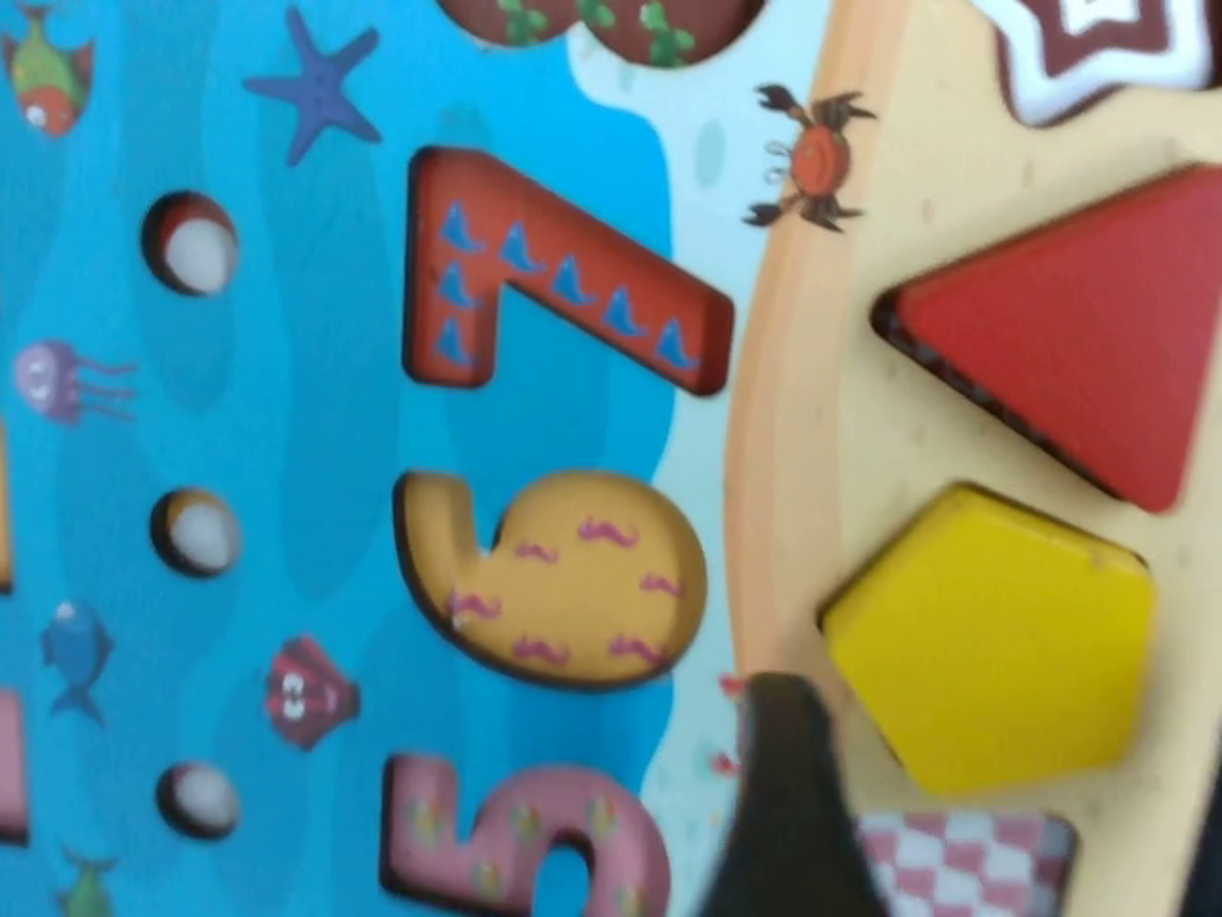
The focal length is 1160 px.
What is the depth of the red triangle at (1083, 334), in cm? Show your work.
True size ≈ 3.2 cm
Edges: (1039, 228), (1156, 511)
Size in the image = √((1156 - 1039)² + (511 - 228)²) = 306 px
Depth = focal length · true size / size in the image = 1160 · 3.2 / 306 = 12.1 cm
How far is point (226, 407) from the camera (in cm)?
13.8
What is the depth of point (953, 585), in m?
0.13
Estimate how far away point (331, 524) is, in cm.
14.1
